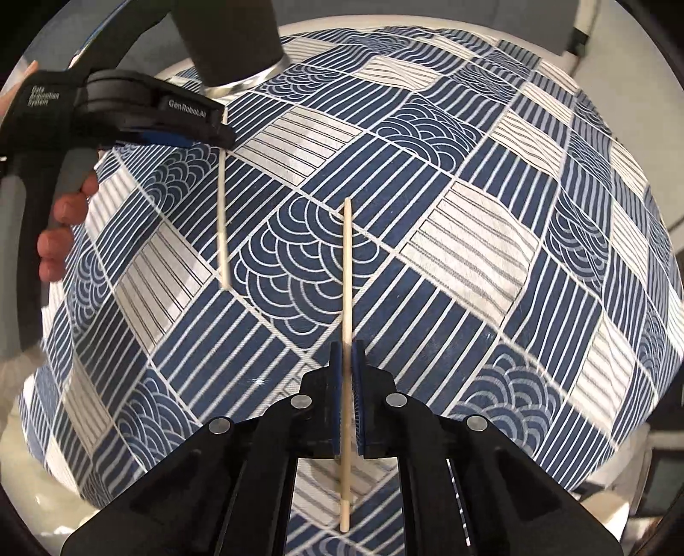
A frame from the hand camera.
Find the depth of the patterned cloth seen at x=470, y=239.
About 0.144 meters
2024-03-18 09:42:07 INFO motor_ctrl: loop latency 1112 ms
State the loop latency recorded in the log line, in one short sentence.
The recorded loop latency is 1112 ms.
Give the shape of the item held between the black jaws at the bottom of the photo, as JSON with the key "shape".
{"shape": "long, thin and straight"}
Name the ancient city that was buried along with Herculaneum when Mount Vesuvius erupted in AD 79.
Pompeii
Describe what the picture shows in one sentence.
A black gripper holds a thin wooden stick above a table with a blue and white cloth, while a second hand-held gripper at the left holds another stick.
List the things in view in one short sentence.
There are two thin wooden sticks, two grippers, a patterned cloth, a dark cylindrical object and part of a hand.
